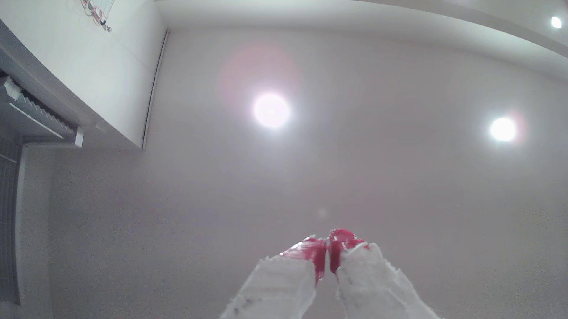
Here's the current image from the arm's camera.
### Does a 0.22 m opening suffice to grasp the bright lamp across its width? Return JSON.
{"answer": true}

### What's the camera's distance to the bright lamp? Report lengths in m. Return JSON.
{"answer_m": 1.49}

